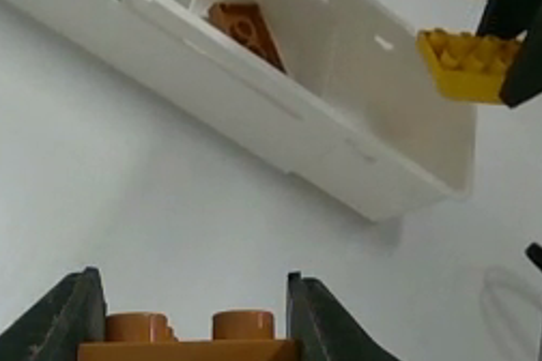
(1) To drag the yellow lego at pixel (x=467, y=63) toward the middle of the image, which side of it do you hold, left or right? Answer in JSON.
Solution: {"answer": "left"}
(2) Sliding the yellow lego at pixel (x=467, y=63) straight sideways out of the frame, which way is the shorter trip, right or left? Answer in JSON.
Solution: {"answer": "right"}
